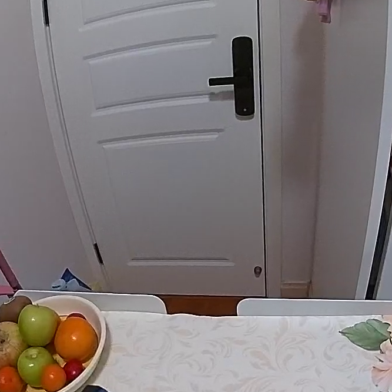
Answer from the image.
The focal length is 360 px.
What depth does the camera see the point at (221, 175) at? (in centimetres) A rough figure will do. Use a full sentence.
The distance from the camera to the point at (221, 175) is 133 centimetres.

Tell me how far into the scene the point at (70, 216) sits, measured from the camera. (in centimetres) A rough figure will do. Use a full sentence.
The point at (70, 216) lies at roughly 151 centimetres from the camera.

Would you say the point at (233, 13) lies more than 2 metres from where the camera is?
No

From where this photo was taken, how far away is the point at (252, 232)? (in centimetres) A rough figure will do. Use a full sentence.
The z-distance from the camera to the point at (252, 232) is 141 centimetres.

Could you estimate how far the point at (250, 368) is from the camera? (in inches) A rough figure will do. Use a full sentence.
The z-distance from the camera to the point at (250, 368) is 15 inches.

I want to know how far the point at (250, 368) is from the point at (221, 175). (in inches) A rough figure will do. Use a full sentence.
In the real scene, the point at (250, 368) and the point at (221, 175) are separated by 39 inches, point to point.

